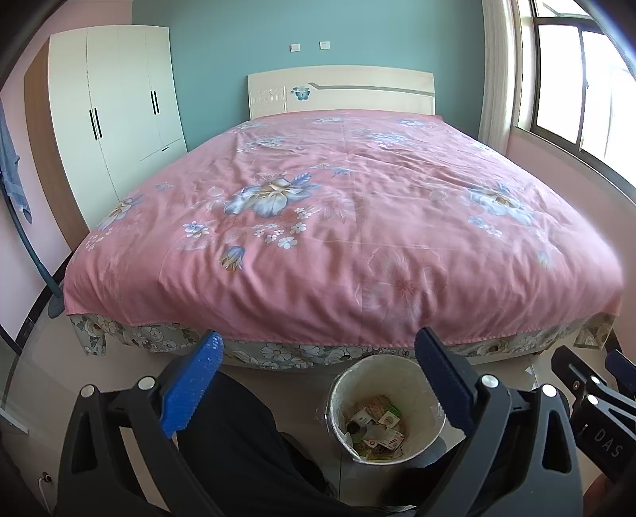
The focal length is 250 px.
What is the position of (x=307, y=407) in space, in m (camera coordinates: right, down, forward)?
(-0.044, 0.465, 0.691)

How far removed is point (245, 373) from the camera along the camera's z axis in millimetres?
783

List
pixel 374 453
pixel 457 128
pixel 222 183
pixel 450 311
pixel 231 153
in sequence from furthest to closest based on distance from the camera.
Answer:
pixel 457 128 → pixel 231 153 → pixel 222 183 → pixel 374 453 → pixel 450 311

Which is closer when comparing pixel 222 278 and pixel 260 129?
pixel 222 278

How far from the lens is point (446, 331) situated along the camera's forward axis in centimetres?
38.7

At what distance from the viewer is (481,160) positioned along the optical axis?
32.17 inches

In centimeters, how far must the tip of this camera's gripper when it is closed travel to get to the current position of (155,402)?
9.2

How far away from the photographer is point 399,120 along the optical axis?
158.9 centimetres

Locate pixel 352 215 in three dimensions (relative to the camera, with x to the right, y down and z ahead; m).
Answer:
(0.061, -0.095, 0.463)

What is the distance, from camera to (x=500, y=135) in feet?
4.86

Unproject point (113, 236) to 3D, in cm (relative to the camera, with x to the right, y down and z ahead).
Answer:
(-58.7, -7.9, 50.0)

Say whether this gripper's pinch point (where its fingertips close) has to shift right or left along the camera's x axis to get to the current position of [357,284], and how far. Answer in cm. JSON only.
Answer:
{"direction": "right", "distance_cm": 5.6}

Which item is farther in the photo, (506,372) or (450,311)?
(506,372)

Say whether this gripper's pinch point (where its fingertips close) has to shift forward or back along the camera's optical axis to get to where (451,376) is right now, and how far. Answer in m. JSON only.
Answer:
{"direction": "back", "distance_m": 0.058}

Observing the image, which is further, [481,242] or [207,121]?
[207,121]

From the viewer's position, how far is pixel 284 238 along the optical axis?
417mm

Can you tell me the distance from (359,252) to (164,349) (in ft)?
1.82

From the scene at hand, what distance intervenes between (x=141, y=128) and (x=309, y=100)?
1.61 meters

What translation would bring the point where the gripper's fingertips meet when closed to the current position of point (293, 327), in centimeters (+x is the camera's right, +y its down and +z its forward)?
(-4.5, 7.0, 26.2)

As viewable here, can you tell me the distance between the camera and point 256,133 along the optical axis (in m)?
1.38

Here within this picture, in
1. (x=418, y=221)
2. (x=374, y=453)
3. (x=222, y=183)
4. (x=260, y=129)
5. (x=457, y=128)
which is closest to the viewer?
(x=418, y=221)

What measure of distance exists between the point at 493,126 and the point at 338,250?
229.3 cm

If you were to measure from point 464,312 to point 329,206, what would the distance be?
0.33 m

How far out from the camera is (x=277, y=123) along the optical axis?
61.66 inches

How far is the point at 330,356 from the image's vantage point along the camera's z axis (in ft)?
1.58

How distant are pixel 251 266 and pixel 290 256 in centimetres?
6.6

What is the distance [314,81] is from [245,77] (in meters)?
0.71
